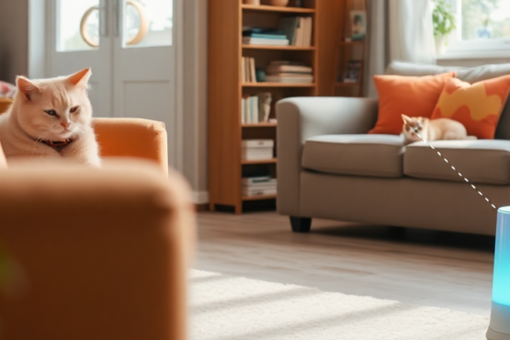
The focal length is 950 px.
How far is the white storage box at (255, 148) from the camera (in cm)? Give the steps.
Edges: (241, 150), (273, 149)
Physical span ≈ 18.5 cm
Apparent span = √((273 − 241)² + (150 − 149)²) = 32 px
Distance from the camera = focal length × physical span ÷ apparent span = 950 × 18.5 ÷ 32 = 549.2 cm
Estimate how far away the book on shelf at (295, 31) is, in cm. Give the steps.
Edges: (279, 30), (312, 30)
Physical span ≈ 19.8 cm
Apparent span = 312 − 279 = 33 px
Distance from the camera = focal length × physical span ÷ apparent span = 950 × 19.8 ÷ 33 = 570.0 cm
